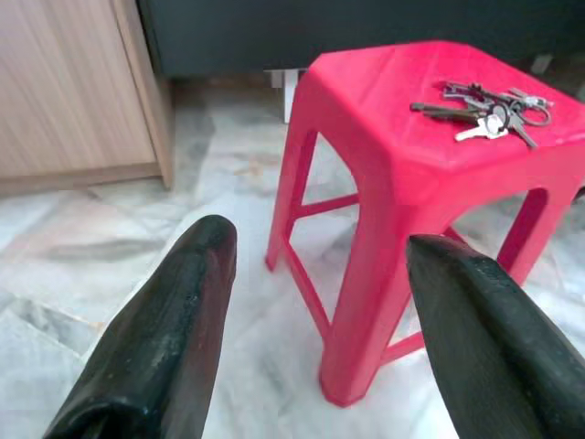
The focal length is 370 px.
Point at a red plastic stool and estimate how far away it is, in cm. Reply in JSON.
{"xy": [419, 177], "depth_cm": 33.1}
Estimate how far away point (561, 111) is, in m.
0.399
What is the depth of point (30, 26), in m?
0.634
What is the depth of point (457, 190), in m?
0.336
